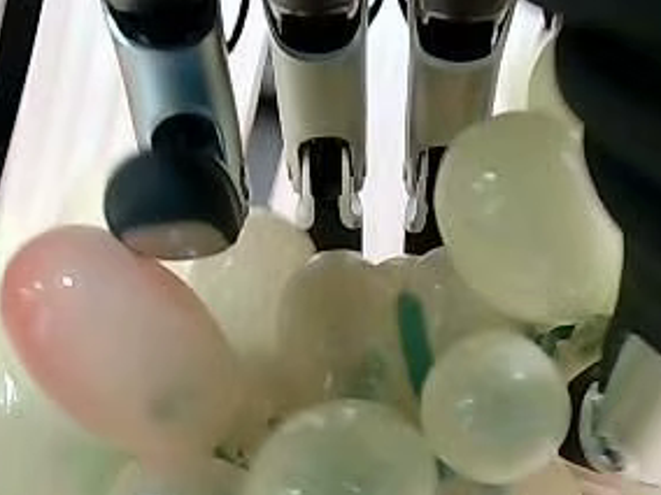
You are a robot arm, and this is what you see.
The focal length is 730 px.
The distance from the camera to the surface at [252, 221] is 130 mm.
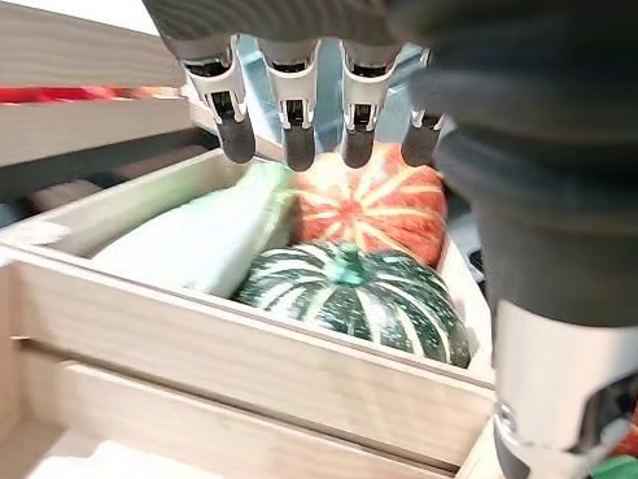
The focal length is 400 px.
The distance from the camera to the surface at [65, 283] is 256 mm.
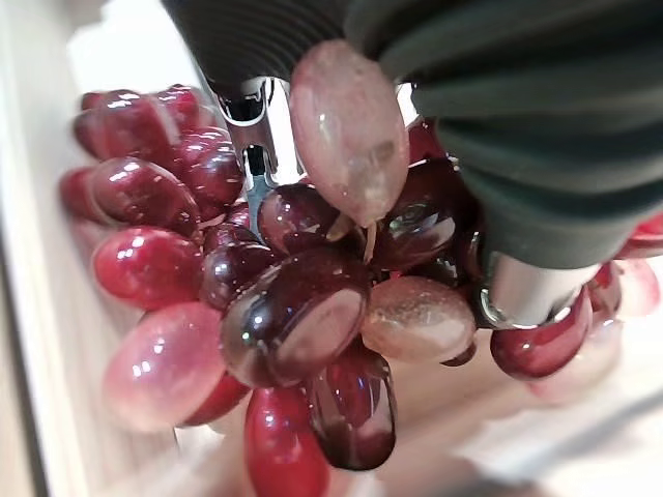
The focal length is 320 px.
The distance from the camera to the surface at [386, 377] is 88 mm.
